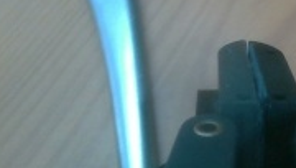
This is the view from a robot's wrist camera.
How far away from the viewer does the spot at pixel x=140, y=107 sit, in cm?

12.7 centimetres

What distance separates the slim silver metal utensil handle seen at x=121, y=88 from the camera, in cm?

13.1 centimetres

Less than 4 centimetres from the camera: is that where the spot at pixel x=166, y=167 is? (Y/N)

N

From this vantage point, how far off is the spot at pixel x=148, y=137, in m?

0.124 metres

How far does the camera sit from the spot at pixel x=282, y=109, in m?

0.074 metres

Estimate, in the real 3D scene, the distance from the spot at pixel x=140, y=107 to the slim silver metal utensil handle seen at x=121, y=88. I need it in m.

0.010 metres

